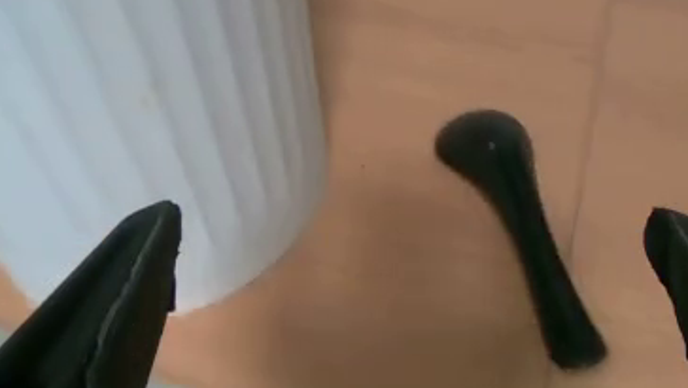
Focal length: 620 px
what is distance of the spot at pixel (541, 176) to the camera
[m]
0.347

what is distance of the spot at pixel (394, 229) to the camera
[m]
0.320

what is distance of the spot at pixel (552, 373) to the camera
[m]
0.266

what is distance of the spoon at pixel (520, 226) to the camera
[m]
0.295

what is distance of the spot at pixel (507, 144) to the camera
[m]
0.321

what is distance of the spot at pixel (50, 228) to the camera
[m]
0.222

